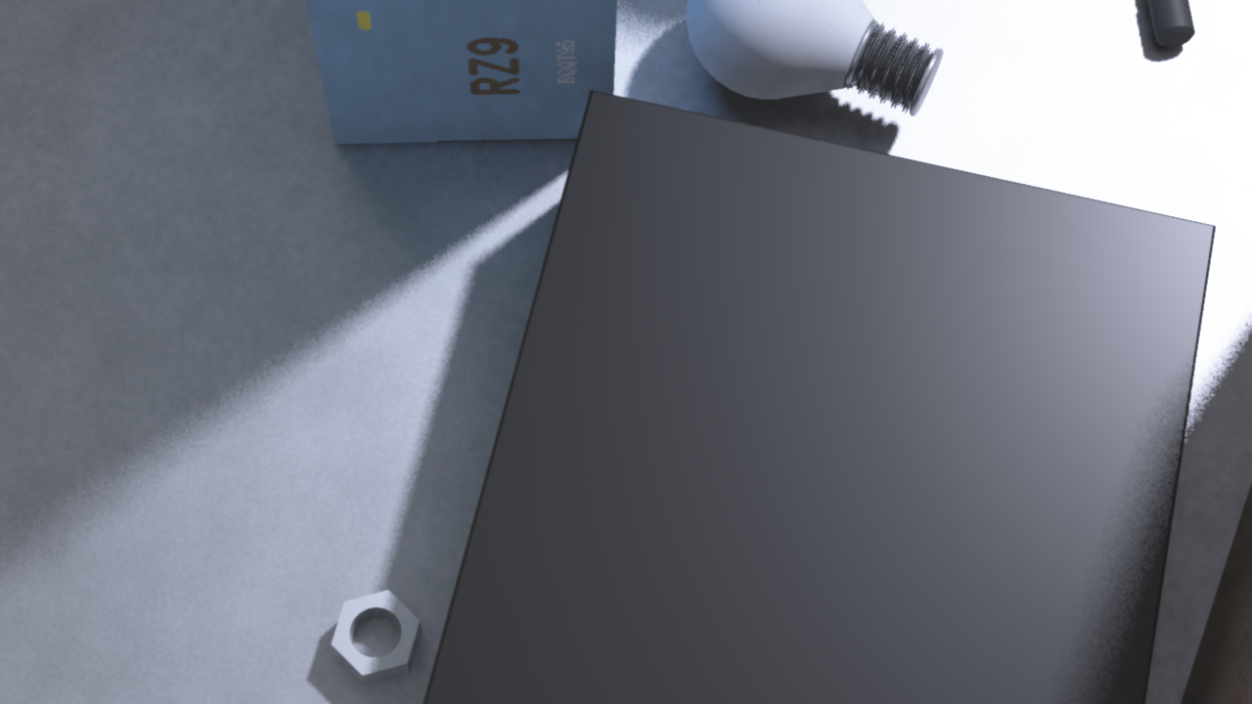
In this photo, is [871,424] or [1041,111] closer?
[871,424]

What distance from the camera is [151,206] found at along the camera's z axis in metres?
0.51

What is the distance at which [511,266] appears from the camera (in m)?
0.51

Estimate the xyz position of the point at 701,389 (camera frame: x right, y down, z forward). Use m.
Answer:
(0.015, 0.007, 0.452)

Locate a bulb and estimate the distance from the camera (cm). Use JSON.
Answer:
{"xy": [809, 50], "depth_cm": 49.8}

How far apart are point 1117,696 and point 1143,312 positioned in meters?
0.08

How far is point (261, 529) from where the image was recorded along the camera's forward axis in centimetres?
48.3

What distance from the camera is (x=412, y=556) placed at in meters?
0.48

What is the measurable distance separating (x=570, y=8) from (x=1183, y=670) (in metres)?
0.19

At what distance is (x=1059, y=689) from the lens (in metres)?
0.43

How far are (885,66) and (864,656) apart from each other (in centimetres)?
14.0

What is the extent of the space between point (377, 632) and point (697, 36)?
0.15 metres

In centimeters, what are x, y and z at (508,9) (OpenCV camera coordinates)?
(-2.4, -7.0, 46.6)

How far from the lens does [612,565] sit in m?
0.44

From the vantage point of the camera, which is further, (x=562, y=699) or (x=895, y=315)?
(x=895, y=315)

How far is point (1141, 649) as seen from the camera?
0.43 meters

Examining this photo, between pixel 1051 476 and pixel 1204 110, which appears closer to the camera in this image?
pixel 1051 476

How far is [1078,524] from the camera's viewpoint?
1.453 feet
